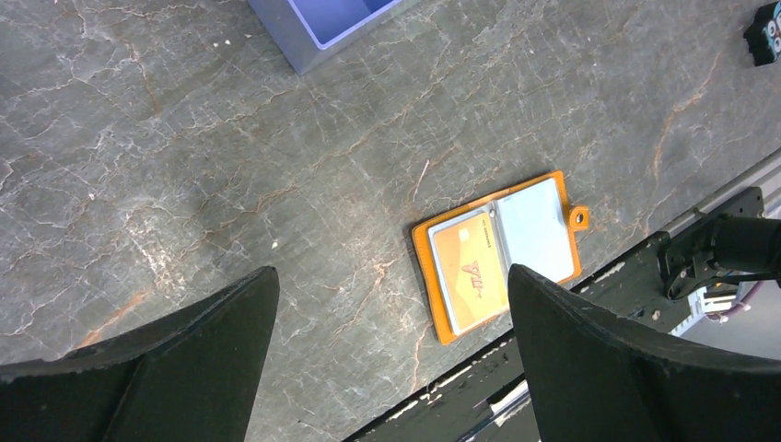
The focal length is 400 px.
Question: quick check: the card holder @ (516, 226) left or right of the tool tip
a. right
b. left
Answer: a.

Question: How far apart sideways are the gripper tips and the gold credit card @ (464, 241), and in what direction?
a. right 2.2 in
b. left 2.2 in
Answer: a.

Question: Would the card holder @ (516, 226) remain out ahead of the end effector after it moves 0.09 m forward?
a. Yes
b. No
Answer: a.

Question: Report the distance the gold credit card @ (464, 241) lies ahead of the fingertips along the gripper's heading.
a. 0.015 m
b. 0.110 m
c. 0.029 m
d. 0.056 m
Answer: b.

